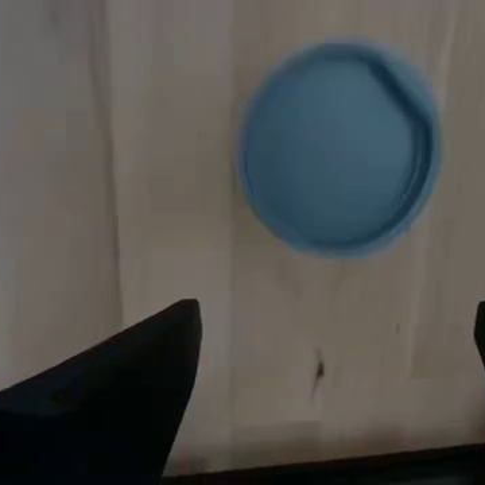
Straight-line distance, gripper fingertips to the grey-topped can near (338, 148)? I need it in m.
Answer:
About 0.050 m from the grey-topped can near (338, 148).
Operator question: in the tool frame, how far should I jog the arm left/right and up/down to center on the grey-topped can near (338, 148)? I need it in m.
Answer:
Move 0.001 m to the left and 0.039 m up.
